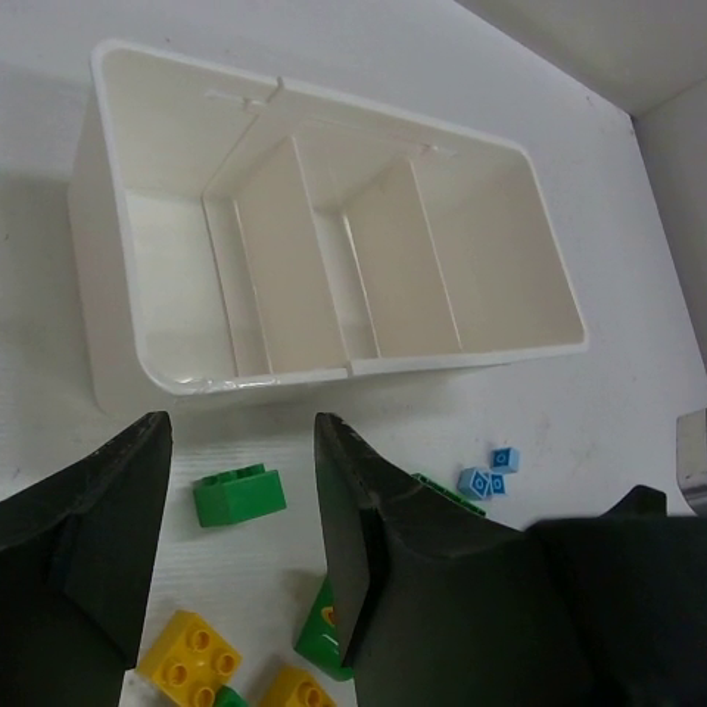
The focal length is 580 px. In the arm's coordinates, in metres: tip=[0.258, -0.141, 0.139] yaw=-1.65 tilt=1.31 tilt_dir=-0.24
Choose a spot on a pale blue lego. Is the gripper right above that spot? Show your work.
Pale blue lego: at (507, 460)
Going straight down, the gripper lands at: (100, 494)
Offset right in the picture ≈ 0.283 m
Offset up in the picture ≈ 0.044 m
Picture right, in the arm's axes = (cos(yaw), sin(yaw)) = (cos(-1.65), sin(-1.65)) = (-0.079, -0.997)
Picture up, in the arm's axes = (-sin(yaw), cos(yaw)) = (0.997, -0.079)
Move = offset right × picture right + offset up × picture up = 0.283 × (-0.079, -0.997) + 0.044 × (0.997, -0.079) = (0.022, -0.286) m
Target = tip + move = (0.258, -0.141) + (0.022, -0.286) = (0.280, -0.427) m
Distance to move = √(0.022² + (-0.286)²) = 0.287 m
Lined up (within 0.02 m)? 0.287 ≥ 0.02, so no
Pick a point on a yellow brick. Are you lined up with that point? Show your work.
Yellow brick: at (189, 662)
Going straight down, the gripper lands at: (100, 494)
Offset right in the picture ≈ 0.041 m
Offset up in the picture ≈ -0.069 m
Picture right, in the arm's axes = (cos(yaw), sin(yaw)) = (cos(-1.65), sin(-1.65)) = (-0.079, -0.997)
Picture up, in the arm's axes = (-sin(yaw), cos(yaw)) = (0.997, -0.079)
Move = offset right × picture right + offset up × picture up = 0.041 × (-0.079, -0.997) + (-0.069) × (0.997, -0.079) = (-0.072, -0.035) m
Target = tip + move = (0.258, -0.141) + (-0.072, -0.035) = (0.186, -0.176) m
Distance to move = √((-0.072)² + (-0.035)²) = 0.080 m
Lined up (within 0.02 m)? 0.080 ≥ 0.02, so no
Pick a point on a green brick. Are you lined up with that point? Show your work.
Green brick: at (242, 494)
Going straight down, the gripper lands at: (100, 494)
Offset right in the picture ≈ 0.057 m
Offset up in the picture ≈ 0.001 m
Picture right, in the arm's axes = (cos(yaw), sin(yaw)) = (cos(-1.65), sin(-1.65)) = (-0.079, -0.997)
Picture up, in the arm's axes = (-sin(yaw), cos(yaw)) = (0.997, -0.079)
Move = offset right × picture right + offset up × picture up = 0.057 × (-0.079, -0.997) + 0.001 × (0.997, -0.079) = (-0.004, -0.057) m
Target = tip + move = (0.258, -0.141) + (-0.004, -0.057) = (0.254, -0.198) m
Distance to move = √((-0.004)² + (-0.057)²) = 0.057 m
Lined up (within 0.02 m)? 0.057 ≥ 0.02, so no
